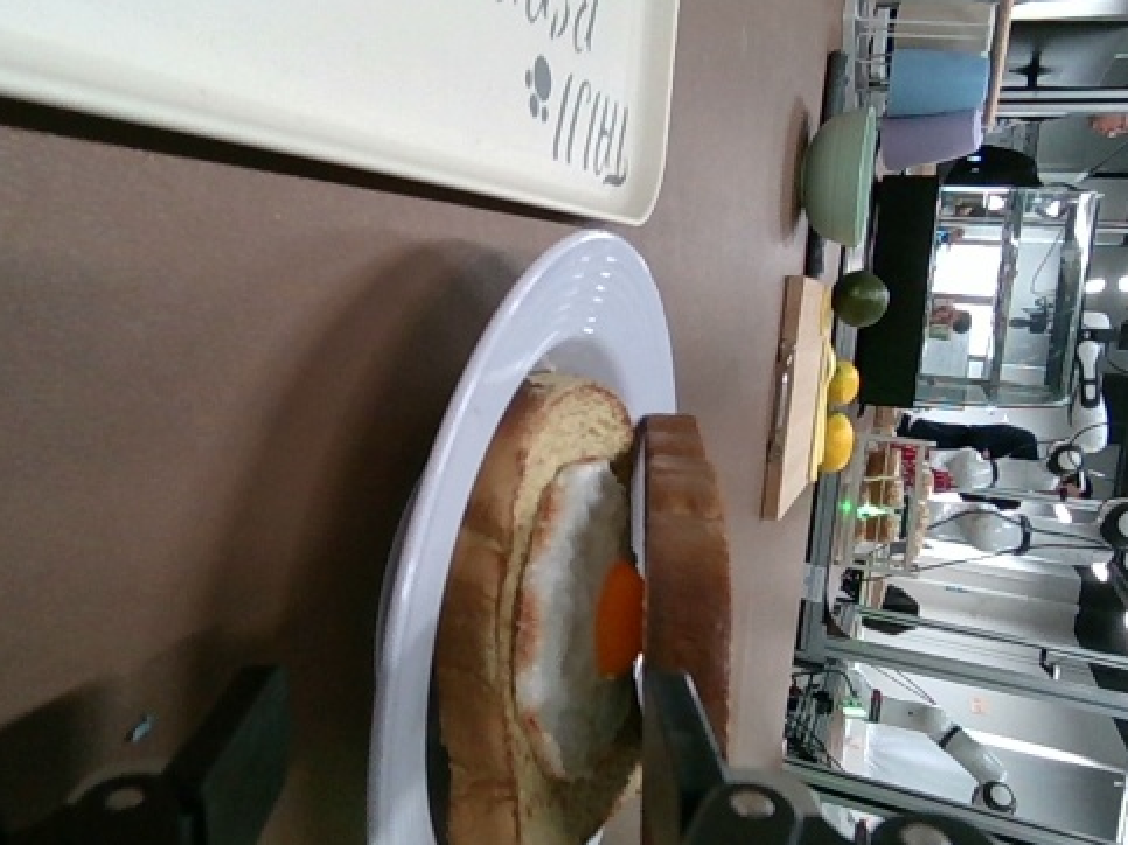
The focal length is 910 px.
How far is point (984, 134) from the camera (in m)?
1.082
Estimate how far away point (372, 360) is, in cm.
21.3
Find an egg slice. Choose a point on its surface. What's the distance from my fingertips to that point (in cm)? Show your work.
Where the fingertips would meet: at (464, 740), depth ≈ 16.4 cm
Egg slice: at (573, 713), depth ≈ 22.8 cm
Forward = object depth - fingertip depth = 22.8 - 16.4 = 6.4 cm
Right of the fingertips ≈ 2.3 cm
Down from the fingertips ≈ 1.7 cm
Total distance = √(forward² + right² + down²) = √(6.4² + 2.3² + 1.7²) = 7.0 cm
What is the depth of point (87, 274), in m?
0.138
